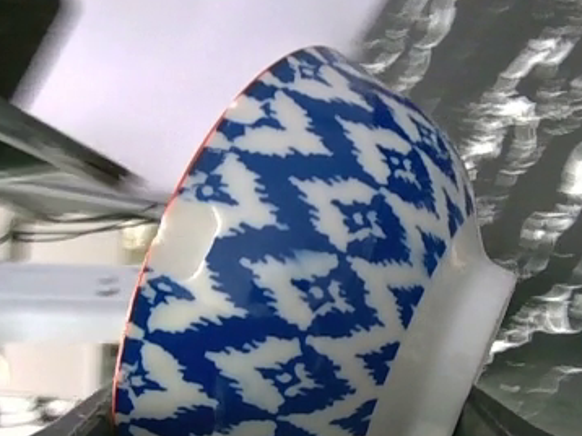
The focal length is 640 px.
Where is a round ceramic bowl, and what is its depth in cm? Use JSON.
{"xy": [321, 296], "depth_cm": 10.8}
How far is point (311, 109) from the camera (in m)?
0.12
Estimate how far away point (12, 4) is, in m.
0.18
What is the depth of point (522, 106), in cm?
40.8
